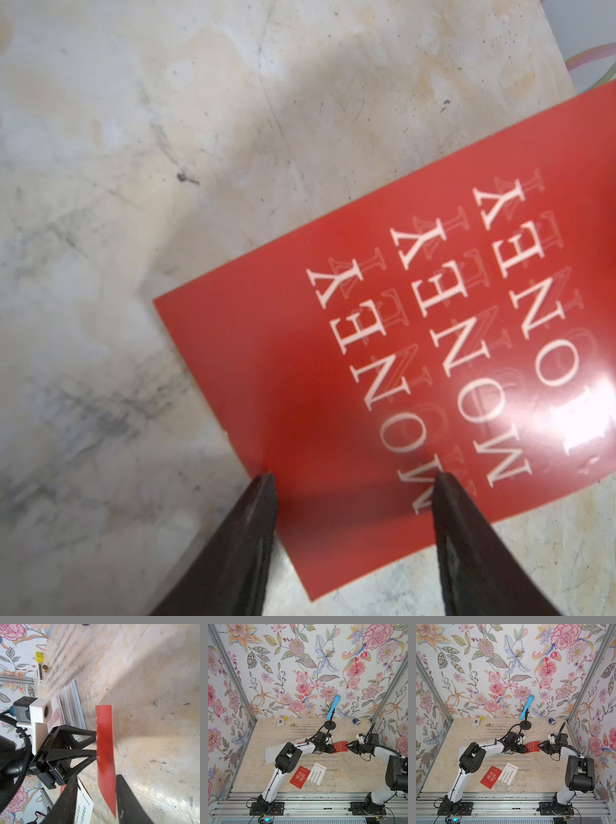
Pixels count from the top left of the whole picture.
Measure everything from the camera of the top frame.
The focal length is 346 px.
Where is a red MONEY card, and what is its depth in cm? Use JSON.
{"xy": [428, 342], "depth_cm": 9.5}
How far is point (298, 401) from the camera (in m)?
0.10
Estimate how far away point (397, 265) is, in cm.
9.2
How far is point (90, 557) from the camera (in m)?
0.07
